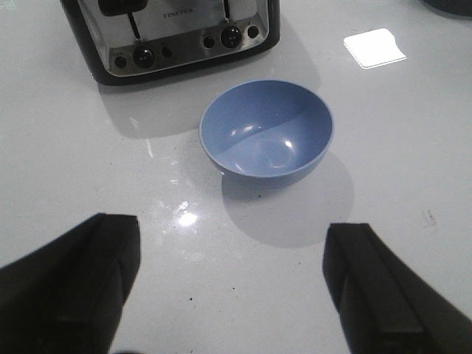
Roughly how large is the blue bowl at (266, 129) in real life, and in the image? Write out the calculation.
Actual span ≈ 13.1 cm
Edges: (200, 133), (332, 133)
Apparent span = 332 - 200 = 132 px
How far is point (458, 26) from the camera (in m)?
0.520
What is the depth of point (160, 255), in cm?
34.5
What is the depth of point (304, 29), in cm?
55.4
